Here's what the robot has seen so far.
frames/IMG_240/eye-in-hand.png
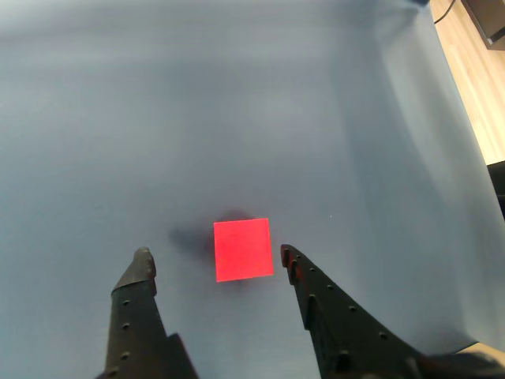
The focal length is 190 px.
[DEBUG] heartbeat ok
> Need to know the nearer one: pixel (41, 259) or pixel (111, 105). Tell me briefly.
Should be pixel (41, 259).
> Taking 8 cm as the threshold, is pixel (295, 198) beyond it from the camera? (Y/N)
Y
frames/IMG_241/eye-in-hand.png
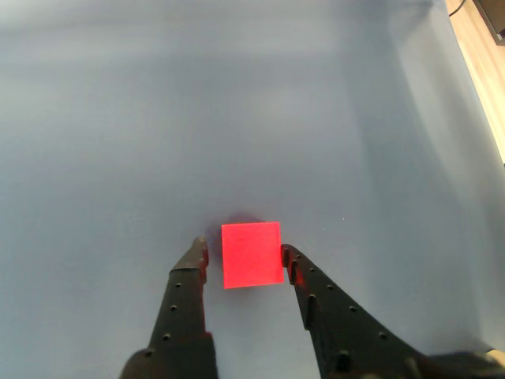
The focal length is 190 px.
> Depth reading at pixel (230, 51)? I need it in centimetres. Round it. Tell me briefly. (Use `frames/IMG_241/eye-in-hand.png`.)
Pixel (230, 51) sits about 17 cm away.
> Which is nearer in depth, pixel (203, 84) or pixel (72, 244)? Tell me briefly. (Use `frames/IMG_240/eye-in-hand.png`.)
Looks like pixel (72, 244).
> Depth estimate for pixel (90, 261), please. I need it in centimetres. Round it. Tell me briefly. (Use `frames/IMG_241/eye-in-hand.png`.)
The camera is 14 cm from pixel (90, 261).
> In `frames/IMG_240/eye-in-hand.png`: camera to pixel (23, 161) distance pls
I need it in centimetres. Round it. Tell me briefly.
Approximately 15 cm.
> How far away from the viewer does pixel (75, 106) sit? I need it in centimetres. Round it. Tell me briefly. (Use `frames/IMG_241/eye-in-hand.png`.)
Somewhere near 15 cm.
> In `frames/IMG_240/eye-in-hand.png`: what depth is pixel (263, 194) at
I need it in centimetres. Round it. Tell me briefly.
Roughly 17 cm from the viewpoint.
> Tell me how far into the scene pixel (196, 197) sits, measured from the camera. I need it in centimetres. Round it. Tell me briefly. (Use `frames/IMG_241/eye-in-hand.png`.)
That's 15 cm.
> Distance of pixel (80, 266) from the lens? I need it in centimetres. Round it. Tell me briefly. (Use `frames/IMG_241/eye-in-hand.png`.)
Roughly 14 cm.
